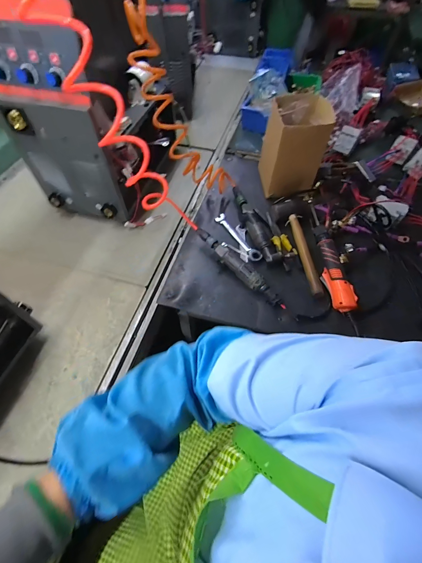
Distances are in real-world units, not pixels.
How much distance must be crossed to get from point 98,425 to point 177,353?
10.8 centimetres

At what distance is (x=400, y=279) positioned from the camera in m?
0.62

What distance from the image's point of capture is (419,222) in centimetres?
71.8

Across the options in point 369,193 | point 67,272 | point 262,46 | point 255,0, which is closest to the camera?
point 67,272

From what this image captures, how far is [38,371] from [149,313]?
0.818 ft

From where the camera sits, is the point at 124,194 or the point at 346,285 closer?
the point at 346,285

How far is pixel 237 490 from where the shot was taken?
0.23 meters

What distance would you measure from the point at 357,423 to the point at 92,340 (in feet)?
1.80

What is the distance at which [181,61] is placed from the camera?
91.8 centimetres

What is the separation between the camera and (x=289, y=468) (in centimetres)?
20.3

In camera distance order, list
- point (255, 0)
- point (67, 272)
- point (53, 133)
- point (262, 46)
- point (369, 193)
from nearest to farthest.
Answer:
point (53, 133)
point (67, 272)
point (369, 193)
point (255, 0)
point (262, 46)

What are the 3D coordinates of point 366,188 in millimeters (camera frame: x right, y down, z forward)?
(483, -290, 836)

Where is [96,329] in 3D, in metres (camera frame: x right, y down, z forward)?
(-0.256, 0.108, 0.598)

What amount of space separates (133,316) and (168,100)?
0.54 metres

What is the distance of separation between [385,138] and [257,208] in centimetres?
65.4

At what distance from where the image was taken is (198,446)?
55.7 centimetres

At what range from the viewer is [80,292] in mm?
643

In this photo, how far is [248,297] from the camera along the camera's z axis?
62.7cm

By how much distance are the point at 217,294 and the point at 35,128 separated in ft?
1.74

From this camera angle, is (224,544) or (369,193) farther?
(369,193)

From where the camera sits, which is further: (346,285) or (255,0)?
(255,0)

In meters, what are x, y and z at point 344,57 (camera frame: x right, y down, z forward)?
(0.527, -0.884, 1.059)

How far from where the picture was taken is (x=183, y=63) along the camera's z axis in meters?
0.92
